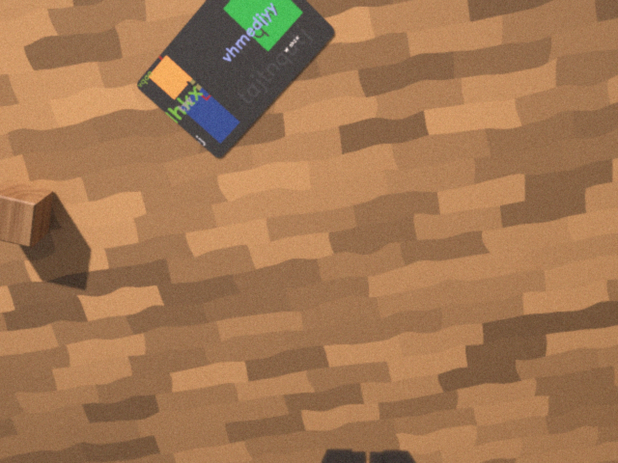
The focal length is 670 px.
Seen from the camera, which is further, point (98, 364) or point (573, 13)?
point (98, 364)

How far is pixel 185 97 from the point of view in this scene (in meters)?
0.330

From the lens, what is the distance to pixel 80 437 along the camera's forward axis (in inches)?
15.79

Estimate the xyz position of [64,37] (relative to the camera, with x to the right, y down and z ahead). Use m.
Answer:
(-0.117, -0.093, 0.322)

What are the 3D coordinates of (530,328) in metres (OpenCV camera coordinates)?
(0.122, 0.054, 0.371)

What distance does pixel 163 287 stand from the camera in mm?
366

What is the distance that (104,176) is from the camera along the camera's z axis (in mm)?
346

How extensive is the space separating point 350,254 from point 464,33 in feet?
0.408

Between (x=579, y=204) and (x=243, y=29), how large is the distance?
0.626 feet

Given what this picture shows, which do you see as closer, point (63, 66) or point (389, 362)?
point (63, 66)

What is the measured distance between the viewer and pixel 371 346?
1.235 feet

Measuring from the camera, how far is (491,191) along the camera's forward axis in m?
0.344

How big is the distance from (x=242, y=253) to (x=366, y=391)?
0.357 feet

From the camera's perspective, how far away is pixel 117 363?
38.3 centimetres

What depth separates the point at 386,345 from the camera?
0.376 meters

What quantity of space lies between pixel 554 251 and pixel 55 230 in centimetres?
26.4

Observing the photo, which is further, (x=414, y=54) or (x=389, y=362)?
(x=389, y=362)
